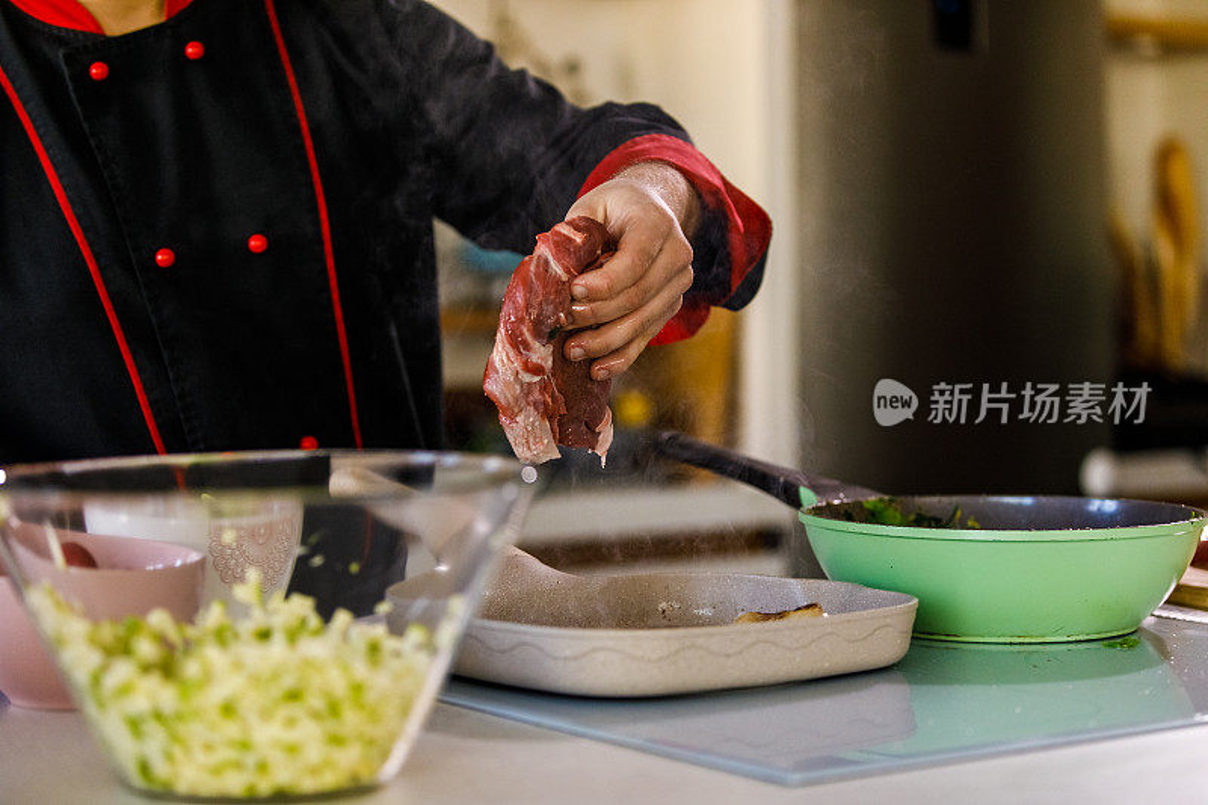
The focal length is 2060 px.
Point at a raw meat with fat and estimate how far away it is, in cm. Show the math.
Position in the image: (538, 358)
Edges: (541, 461), (556, 225)
Span in pixels = sqrt((556 - 541)^2 + (461 - 225)^2) = 236 px
Real span: about 14.5 cm
Distance = focal length * real span / span in pixels = 2060 * 14.5 / 236 = 126.6 cm
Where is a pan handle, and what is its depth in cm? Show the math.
Position in the image: (758, 473)
Edges: (653, 440), (879, 494)
Span in pixels = sqrt((879 - 653)^2 + (494 - 440)^2) = 232 px
Real span: about 16.5 cm
Distance = focal length * real span / span in pixels = 2060 * 16.5 / 232 = 146.5 cm
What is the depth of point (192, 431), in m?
1.579
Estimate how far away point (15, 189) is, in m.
1.524
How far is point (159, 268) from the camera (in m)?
1.558
